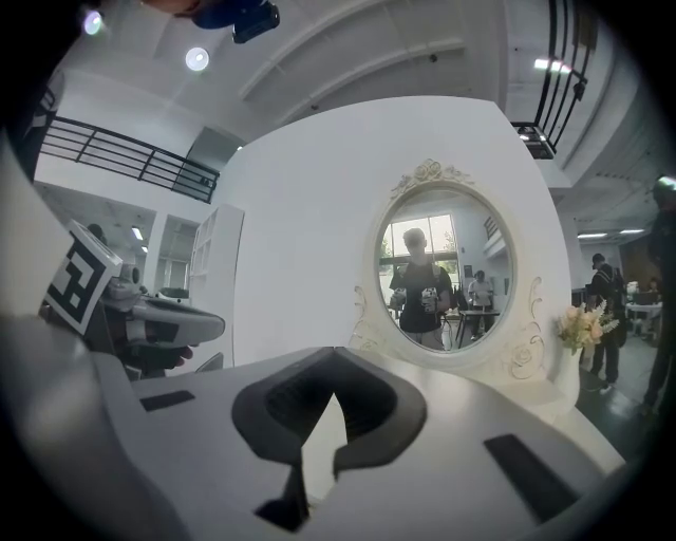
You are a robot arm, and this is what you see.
[request] Depth reading at the point at <235, 339>?
[1] 53.7 cm
[2] 24.9 cm
[3] 115.7 cm
[reply] 3
[request] Is the point at <237, 313> set back farther from the camera than the point at <382, 265>?
[1] Yes
[2] No
[reply] 1
[request] Find out if the point at <391, 162> is farther than 40 cm from the camera
[1] Yes
[2] No
[reply] 1
[request] Find the depth of the point at <379, 256>.
[1] 27.8 cm
[2] 13.4 cm
[3] 6.5 cm
[4] 57.4 cm
[reply] 4
[request] How far into the scene is the point at <200, 187>, counting from the camera?
[1] 575.7 cm
[2] 151.8 cm
[3] 295.6 cm
[reply] 3
